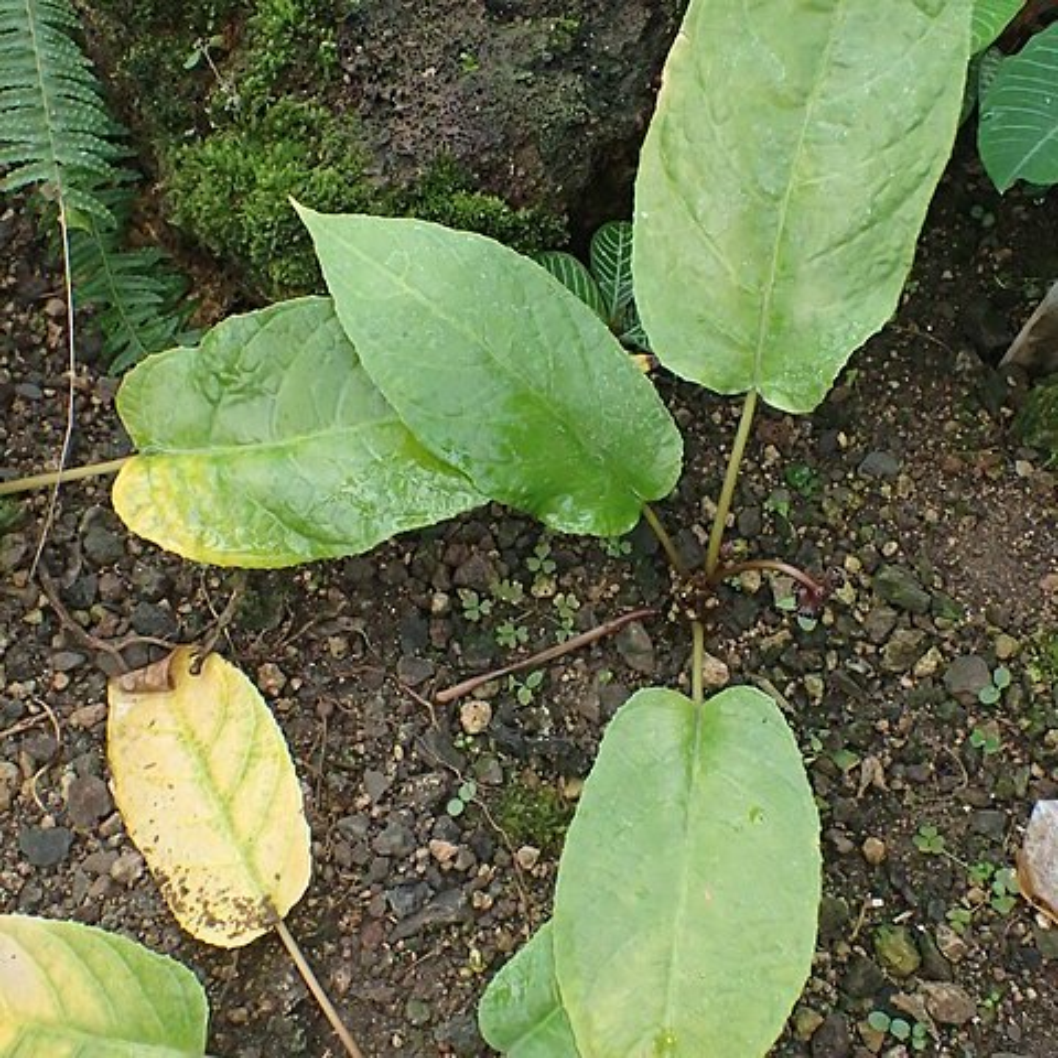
**Question:** Does the large green leaf at x=499, y=369 fall at a range of less than 44 cm from the camera? (Y/N)
**Answer:** N.

**Question:** In this photo, does the dry stick at x=69, y=389 lie less than 30 cm from the point the shot was taken from? (Y/N)
**Answer:** N.

**Question:** Pixel x=558, y=490 — depth?
**Answer:** The depth of pixel x=558, y=490 is 71.6 cm.

